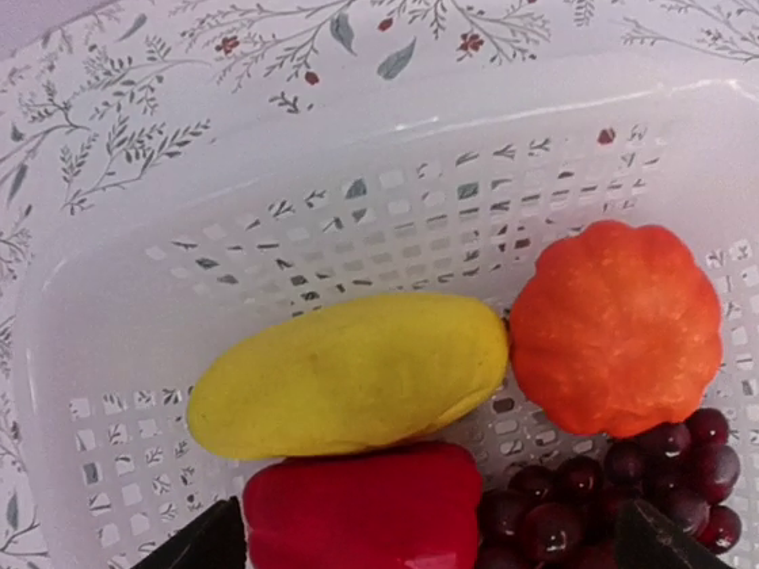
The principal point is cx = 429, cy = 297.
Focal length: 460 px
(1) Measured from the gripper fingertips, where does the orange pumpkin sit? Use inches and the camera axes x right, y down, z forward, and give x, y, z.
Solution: (2.3, -1.7, 1.6)
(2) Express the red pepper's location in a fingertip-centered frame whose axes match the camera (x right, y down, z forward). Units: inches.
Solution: (-0.8, 0.7, 1.3)
